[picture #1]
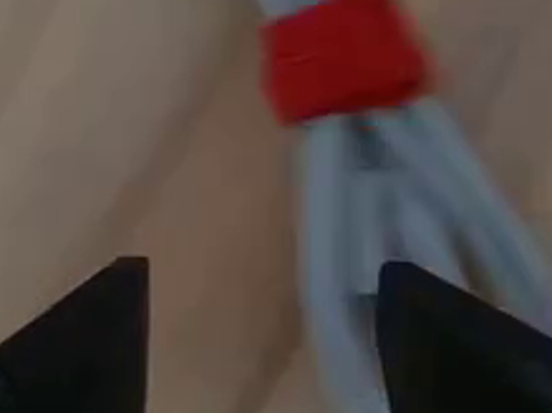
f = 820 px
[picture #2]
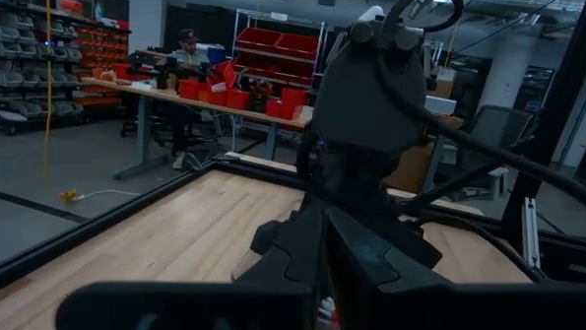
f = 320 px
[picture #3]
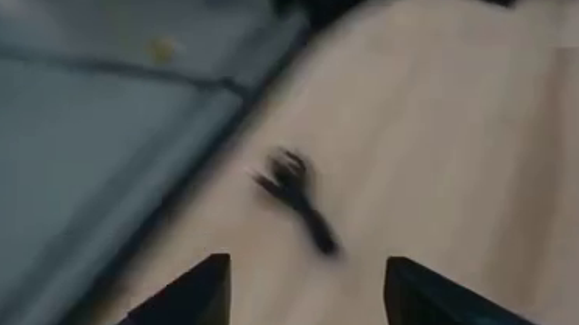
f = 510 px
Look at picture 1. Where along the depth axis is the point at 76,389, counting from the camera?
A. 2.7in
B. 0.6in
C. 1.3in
A.
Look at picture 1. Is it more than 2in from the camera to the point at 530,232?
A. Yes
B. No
A.
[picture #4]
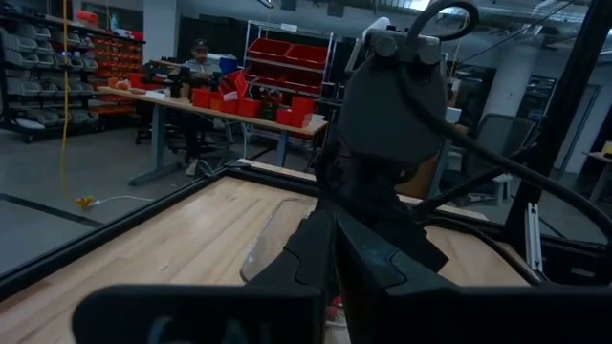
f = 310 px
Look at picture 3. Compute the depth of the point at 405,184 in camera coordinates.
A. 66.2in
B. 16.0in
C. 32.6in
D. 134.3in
B.
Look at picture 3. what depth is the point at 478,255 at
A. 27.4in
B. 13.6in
B.
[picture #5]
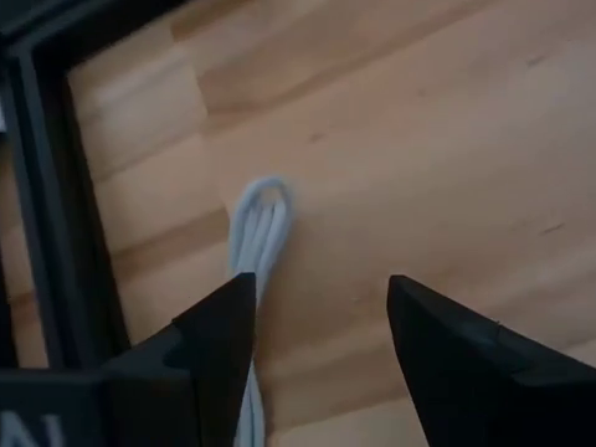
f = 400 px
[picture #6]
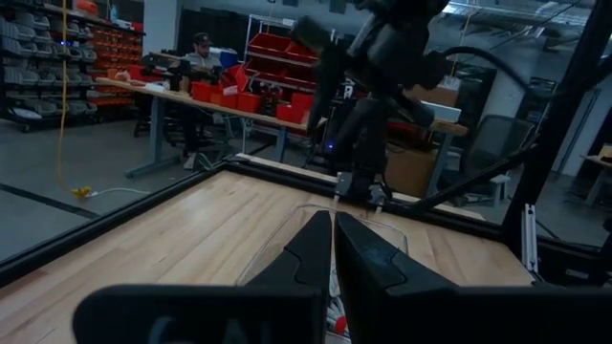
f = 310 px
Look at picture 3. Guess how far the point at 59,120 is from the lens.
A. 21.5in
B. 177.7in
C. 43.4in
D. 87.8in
D.
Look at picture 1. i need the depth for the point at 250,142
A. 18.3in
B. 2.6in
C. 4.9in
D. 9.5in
C.
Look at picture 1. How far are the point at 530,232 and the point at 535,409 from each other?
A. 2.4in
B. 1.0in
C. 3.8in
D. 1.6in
A.
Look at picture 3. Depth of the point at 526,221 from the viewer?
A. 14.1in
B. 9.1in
A.
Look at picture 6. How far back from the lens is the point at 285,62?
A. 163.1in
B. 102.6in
A.
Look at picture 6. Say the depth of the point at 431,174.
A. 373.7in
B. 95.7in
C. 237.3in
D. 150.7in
B.
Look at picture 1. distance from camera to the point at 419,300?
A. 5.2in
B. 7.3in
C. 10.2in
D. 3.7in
D.
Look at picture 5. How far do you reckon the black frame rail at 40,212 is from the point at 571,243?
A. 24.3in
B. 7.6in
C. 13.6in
B.
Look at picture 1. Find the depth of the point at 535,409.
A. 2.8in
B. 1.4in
A.
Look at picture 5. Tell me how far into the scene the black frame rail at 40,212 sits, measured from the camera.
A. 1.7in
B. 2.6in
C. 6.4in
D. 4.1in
C.
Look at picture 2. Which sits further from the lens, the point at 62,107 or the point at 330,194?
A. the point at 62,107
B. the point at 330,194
A.
